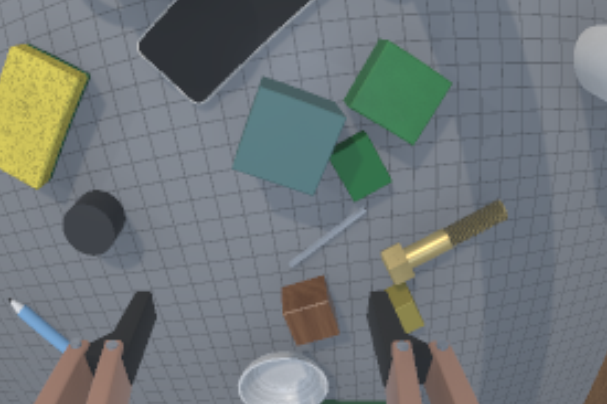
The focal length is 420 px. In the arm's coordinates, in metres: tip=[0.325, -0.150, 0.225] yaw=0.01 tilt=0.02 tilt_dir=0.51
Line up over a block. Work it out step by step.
Block: at (288, 135)
Where the gripper would land: (266, 167)
Error right in the image ~ 0.015 m
Error up in the image ~ 0.042 m
Image right, in the arm's axes = (cos(yaw), sin(yaw)) = (cos(0.01), sin(0.01)) = (1.000, 0.010)
Image up, in the arm's axes = (-sin(yaw), cos(yaw)) = (-0.010, 1.000)
Move = error right * image right + error up * image up = 0.015 * (1.000, 0.010) + 0.042 * (-0.010, 1.000) = (0.015, 0.042) m
Target = tip + move = (0.325, -0.150) + (0.015, 0.042) = (0.340, -0.108) m
Distance to move = sqrt(0.015**2 + 0.042**2) = 0.045 m
Lined up before the move (within 0.02 m)? 0.045 >= 0.02, so no
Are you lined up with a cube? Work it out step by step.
Cube: at (310, 310)
Where the gripper would land: (266, 167)
Error right in the image ~ 0.033 m
Error up in the image ~ -0.108 m
Image right, in the arm's axes = (cos(yaw), sin(yaw)) = (cos(0.01), sin(0.01)) = (1.000, 0.010)
Image up, in the arm's axes = (-sin(yaw), cos(yaw)) = (-0.010, 1.000)
Move = error right * image right + error up * image up = 0.033 * (1.000, 0.010) + (-0.108) * (-0.010, 1.000) = (0.034, -0.108) m
Target = tip + move = (0.325, -0.150) + (0.034, -0.108) = (0.359, -0.258) m
Distance to move = sqrt(0.034**2 + (-0.108)**2) = 0.113 m
Lined up (within 0.02 m)? 0.113 >= 0.02, so no
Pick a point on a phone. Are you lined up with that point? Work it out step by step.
Phone: at (237, 5)
Where the gripper would land: (266, 167)
Error right in the image ~ -0.017 m
Error up in the image ~ 0.125 m
Image right, in the arm's axes = (cos(yaw), sin(yaw)) = (cos(0.01), sin(0.01)) = (1.000, 0.010)
Image up, in the arm's axes = (-sin(yaw), cos(yaw)) = (-0.010, 1.000)
Move = error right * image right + error up * image up = -0.017 * (1.000, 0.010) + 0.125 * (-0.010, 1.000) = (-0.018, 0.125) m
Target = tip + move = (0.325, -0.150) + (-0.018, 0.125) = (0.307, -0.025) m
Distance to move = sqrt((-0.018)**2 + 0.125**2) = 0.126 m
Lined up (within 0.02 m)? 0.126 >= 0.02, so no
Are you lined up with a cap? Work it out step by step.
Cap: at (93, 221)
Where the gripper would land: (266, 167)
Error right in the image ~ -0.138 m
Error up in the image ~ -0.028 m
Image right, in the arm's axes = (cos(yaw), sin(yaw)) = (cos(0.01), sin(0.01)) = (1.000, 0.010)
Image up, in the arm's axes = (-sin(yaw), cos(yaw)) = (-0.010, 1.000)
Move = error right * image right + error up * image up = -0.138 * (1.000, 0.010) + (-0.028) * (-0.010, 1.000) = (-0.138, -0.029) m
Target = tip + move = (0.325, -0.150) + (-0.138, -0.029) = (0.187, -0.179) m
Distance to move = sqrt((-0.138)**2 + (-0.029)**2) = 0.141 m
Lined up (within 0.02 m)? 0.141 >= 0.02, so no
